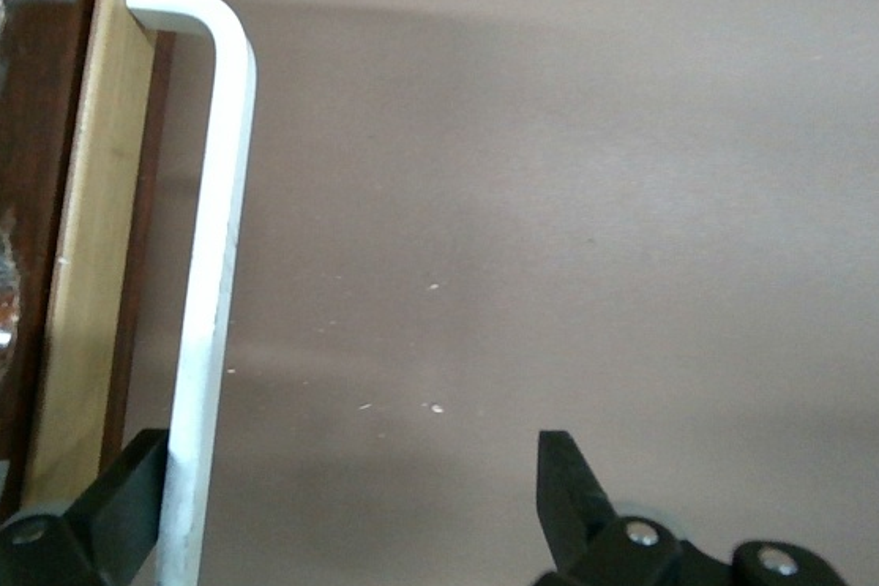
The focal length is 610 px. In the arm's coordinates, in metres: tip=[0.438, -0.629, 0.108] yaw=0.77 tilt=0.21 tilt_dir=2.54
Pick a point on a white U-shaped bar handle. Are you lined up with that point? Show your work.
White U-shaped bar handle: pixel (164, 7)
Where the gripper would land: (386, 397)
Gap right in the picture: about -0.043 m
Gap up in the picture: about 0.115 m
Picture right, in the arm's axes = (cos(yaw), sin(yaw)) = (cos(0.77), sin(0.77)) = (0.718, 0.696)
Picture up, in the arm's axes = (-sin(yaw), cos(yaw)) = (-0.696, 0.718)
Move = gap right * picture right + gap up * picture up = -0.043 * (0.718, 0.696) + 0.115 * (-0.696, 0.718) = (-0.111, 0.053) m
Target = tip + move = (0.438, -0.629) + (-0.111, 0.053) = (0.327, -0.576) m
Length of the move = sqrt((-0.111)^2 + 0.053^2) = 0.123 m
Lined up (within 0.02 m)? 0.123 >= 0.02, so no
